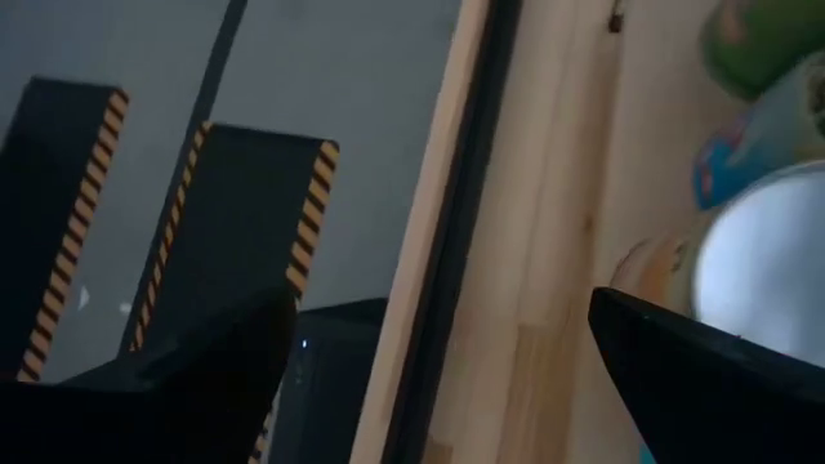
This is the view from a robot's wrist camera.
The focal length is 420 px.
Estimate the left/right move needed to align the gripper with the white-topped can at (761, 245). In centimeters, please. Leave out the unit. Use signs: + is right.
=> 7.2
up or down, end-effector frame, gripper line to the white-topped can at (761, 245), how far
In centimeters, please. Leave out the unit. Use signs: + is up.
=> 1.9
